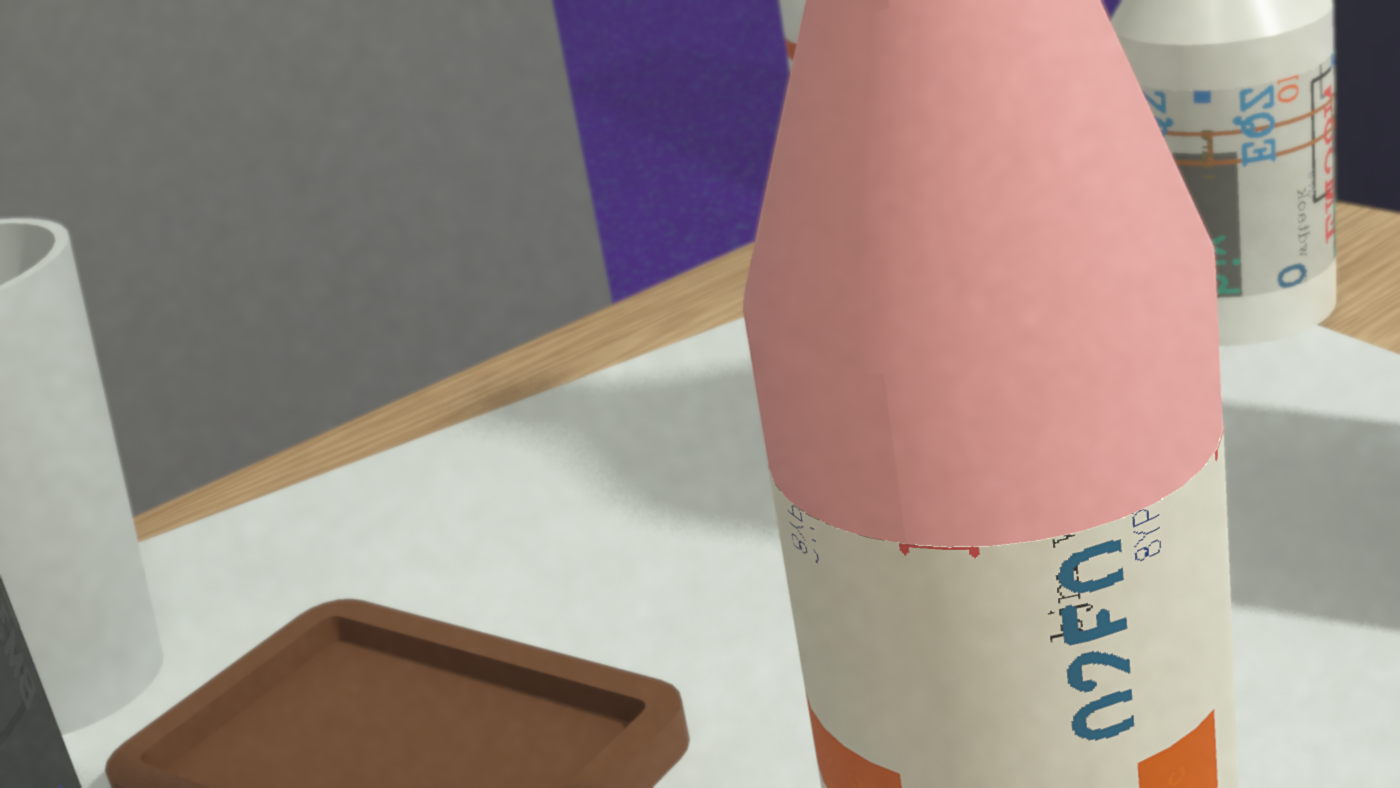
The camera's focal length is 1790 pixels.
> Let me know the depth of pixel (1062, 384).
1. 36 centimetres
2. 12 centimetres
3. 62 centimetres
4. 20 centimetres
4
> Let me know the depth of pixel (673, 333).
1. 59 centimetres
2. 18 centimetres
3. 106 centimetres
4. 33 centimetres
1
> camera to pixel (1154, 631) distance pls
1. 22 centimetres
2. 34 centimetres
1
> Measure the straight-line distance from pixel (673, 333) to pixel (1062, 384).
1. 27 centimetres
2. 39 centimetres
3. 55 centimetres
2
